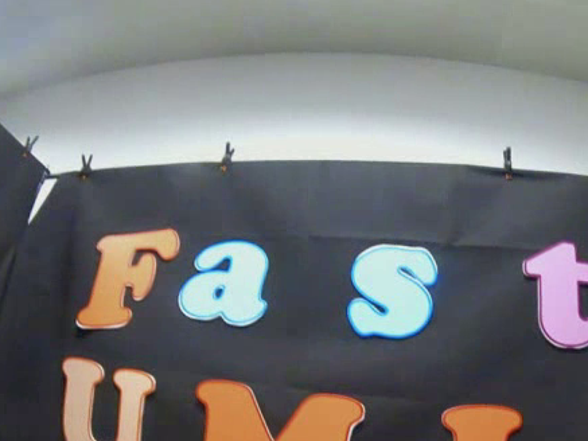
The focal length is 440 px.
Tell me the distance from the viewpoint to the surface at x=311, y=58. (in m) 2.10 m
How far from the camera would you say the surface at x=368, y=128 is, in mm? 1776 mm
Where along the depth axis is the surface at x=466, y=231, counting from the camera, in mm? 747 mm
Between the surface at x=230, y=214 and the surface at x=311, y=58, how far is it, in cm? 156 cm
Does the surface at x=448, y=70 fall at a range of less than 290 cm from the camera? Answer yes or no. Yes
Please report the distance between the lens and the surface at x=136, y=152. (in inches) 75 in
